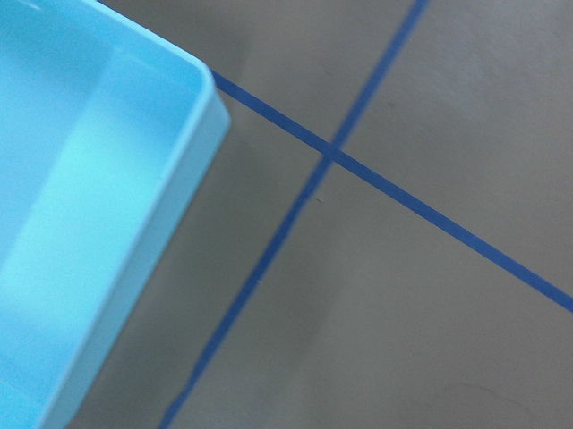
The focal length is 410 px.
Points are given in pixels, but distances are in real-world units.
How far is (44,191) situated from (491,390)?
415 mm

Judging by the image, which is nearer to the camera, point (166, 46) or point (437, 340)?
point (166, 46)

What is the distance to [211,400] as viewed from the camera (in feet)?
1.166

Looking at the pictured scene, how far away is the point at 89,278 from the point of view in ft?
1.162

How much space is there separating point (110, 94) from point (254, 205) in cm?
15.2

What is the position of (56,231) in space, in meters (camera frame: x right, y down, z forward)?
(-0.197, 0.015, 0.354)

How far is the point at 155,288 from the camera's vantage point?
353 millimetres

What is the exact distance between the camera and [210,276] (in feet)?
1.146

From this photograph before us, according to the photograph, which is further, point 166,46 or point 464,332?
point 464,332

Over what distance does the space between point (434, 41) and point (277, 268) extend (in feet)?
0.726

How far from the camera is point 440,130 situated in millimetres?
329

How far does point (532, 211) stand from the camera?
0.329 metres

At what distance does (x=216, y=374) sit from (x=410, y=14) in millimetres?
337

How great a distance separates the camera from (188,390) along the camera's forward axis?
0.356m

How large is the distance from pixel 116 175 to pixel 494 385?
363mm

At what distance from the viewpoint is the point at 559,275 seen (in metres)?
0.337

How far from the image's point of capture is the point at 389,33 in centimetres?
32.9

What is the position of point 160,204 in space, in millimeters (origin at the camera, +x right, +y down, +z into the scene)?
(-85, -6, 279)

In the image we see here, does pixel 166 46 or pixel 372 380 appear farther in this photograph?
pixel 372 380

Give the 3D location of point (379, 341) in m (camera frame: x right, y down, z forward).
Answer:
(0.078, 0.109, 0.349)

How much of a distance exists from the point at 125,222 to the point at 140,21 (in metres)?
0.169
